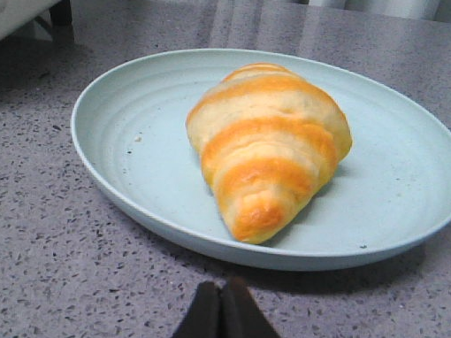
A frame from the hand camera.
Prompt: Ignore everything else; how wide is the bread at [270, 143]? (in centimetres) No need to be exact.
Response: 7 centimetres

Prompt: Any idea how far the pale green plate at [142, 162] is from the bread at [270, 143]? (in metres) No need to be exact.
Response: 0.08 metres

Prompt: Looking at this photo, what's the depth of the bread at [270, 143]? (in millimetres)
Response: 190 millimetres

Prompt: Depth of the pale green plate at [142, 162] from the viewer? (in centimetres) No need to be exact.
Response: 23 centimetres

